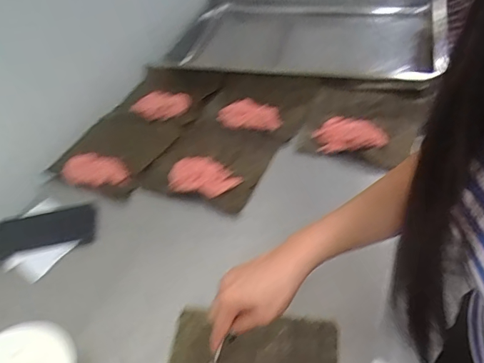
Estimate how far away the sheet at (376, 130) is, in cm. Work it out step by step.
Edges: (297, 150), (438, 80)
True size ≈ 29.1 cm
Size in the image = √((438 - 297)² + (150 - 80)²) = 157 px
Focal length ≈ 420 px
Depth = focal length · true size / size in the image = 420 · 29.1 / 157 = 77.8 cm
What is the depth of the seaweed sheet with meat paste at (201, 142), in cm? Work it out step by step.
Edges: (139, 184), (281, 143)
True size ≈ 26.6 cm
Size in the image = √((281 - 139)² + (184 - 143)²) = 148 px
Depth = focal length · true size / size in the image = 420 · 26.6 / 148 = 75.5 cm
